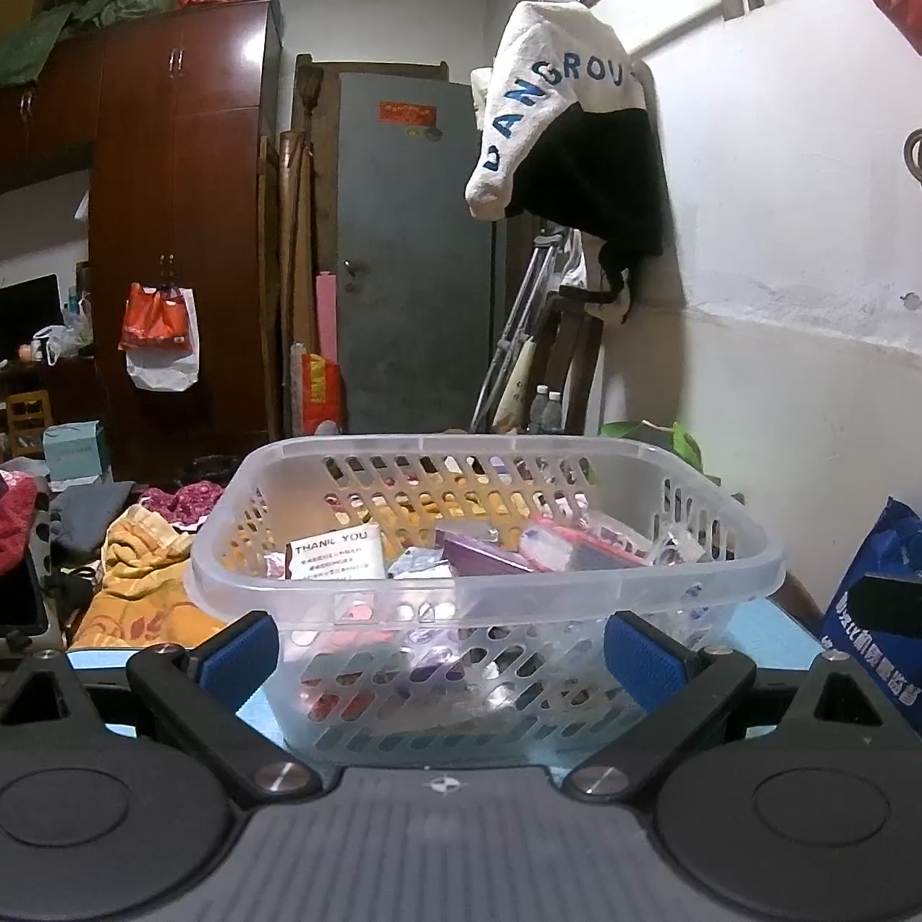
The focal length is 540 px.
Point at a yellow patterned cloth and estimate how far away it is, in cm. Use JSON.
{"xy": [151, 597], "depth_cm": 87.1}
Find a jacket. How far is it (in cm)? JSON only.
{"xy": [571, 127], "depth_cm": 94.5}
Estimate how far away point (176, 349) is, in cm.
199.3
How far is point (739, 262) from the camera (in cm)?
88.3
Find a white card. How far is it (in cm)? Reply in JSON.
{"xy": [336, 555], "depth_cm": 26.2}
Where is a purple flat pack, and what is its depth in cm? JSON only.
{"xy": [488, 559], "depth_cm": 29.1}
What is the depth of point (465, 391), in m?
2.699
